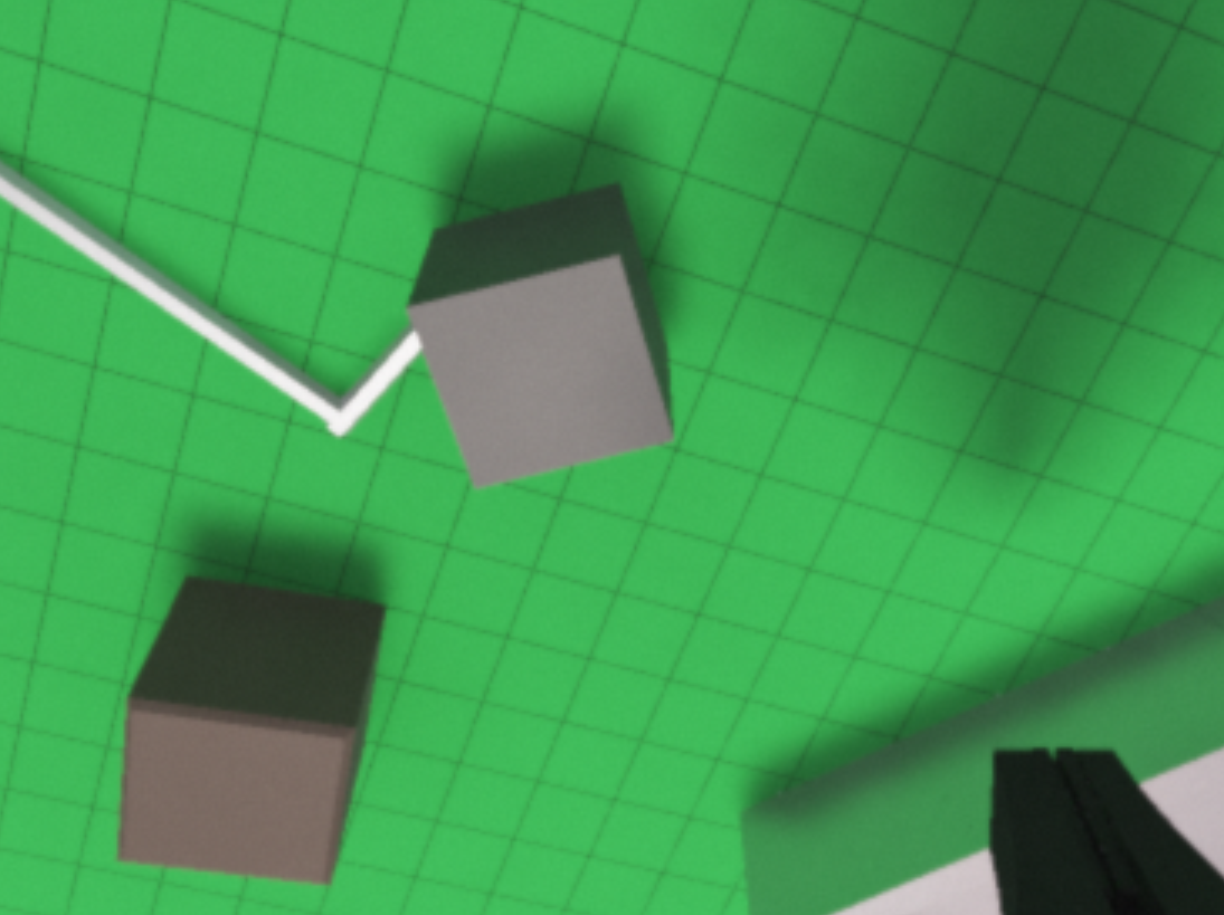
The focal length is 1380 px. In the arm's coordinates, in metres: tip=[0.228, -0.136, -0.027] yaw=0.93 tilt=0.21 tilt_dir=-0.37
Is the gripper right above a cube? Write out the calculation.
Cube: at (249, 732)
Going straight down, the gripper lands at: (963, 569)
Gap right in the image ~ -0.108 m
Gap up in the image ~ -0.001 m
Image right, in the arm's axes = (cos(yaw), sin(yaw)) = (cos(0.93), sin(0.93)) = (0.598, 0.802)
Image up, in the arm's axes = (-sin(yaw), cos(yaw)) = (-0.802, 0.598)
Move = gap right * image right + gap up * image up = -0.108 * (0.598, 0.802) + (-0.001) * (-0.802, 0.598) = (-0.064, -0.087) m
Target = tip + move = (0.228, -0.136) + (-0.064, -0.087) = (0.164, -0.223) m
Distance to move = sqrt((-0.064)**2 + (-0.087)**2) = 0.108 m
Lined up (within 0.02 m)? 0.108 >= 0.02, so no
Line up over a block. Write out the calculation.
Block: at (544, 336)
Going straight down, the gripper lands at: (963, 569)
Gap right in the image ~ -0.063 m
Gap up in the image ~ 0.058 m
Image right, in the arm's axes = (cos(yaw), sin(yaw)) = (cos(0.93), sin(0.93)) = (0.598, 0.802)
Image up, in the arm's axes = (-sin(yaw), cos(yaw)) = (-0.802, 0.598)
Move = gap right * image right + gap up * image up = -0.063 * (0.598, 0.802) + 0.058 * (-0.802, 0.598) = (-0.084, -0.016) m
Target = tip + move = (0.228, -0.136) + (-0.084, -0.016) = (0.144, -0.152) m
Distance to move = sqrt((-0.084)**2 + (-0.016)**2) = 0.086 m
Lined up to begin with (within 0.02 m)? 0.086 >= 0.02, so no
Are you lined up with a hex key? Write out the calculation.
Hex key: at (172, 293)
Going straight down, the gripper lands at: (963, 569)
Gap right in the image ~ -0.117 m
Gap up in the image ~ 0.055 m
Image right, in the arm's axes = (cos(yaw), sin(yaw)) = (cos(0.93), sin(0.93)) = (0.598, 0.802)
Image up, in the arm's axes = (-sin(yaw), cos(yaw)) = (-0.802, 0.598)
Move = gap right * image right + gap up * image up = -0.117 * (0.598, 0.802) + 0.055 * (-0.802, 0.598) = (-0.114, -0.061) m
Target = tip + move = (0.228, -0.136) + (-0.114, -0.061) = (0.114, -0.197) m
Distance to move = sqrt((-0.114)**2 + (-0.061)**2) = 0.129 m
Lined up (within 0.02 m)? 0.129 >= 0.02, so no
